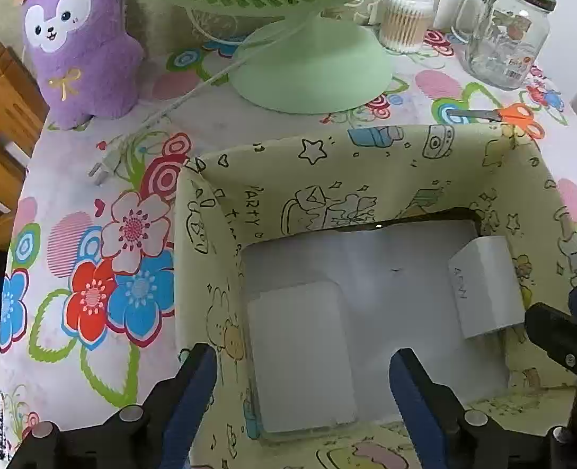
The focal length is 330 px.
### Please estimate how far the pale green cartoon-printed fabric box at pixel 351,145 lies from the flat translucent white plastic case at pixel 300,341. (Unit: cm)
approximately 10.3 cm

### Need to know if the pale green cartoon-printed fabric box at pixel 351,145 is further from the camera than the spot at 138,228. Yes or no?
no

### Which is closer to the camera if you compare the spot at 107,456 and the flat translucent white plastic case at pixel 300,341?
the spot at 107,456

